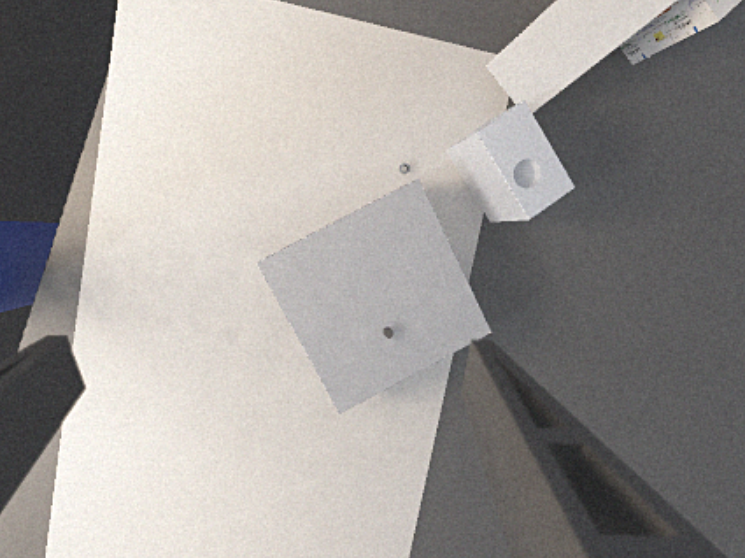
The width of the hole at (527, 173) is 2.3 centimetres.
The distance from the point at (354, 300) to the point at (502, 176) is 15.4 centimetres.
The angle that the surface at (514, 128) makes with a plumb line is 90°.
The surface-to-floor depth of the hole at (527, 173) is 0.8 centimetres.
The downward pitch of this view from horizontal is 78°.
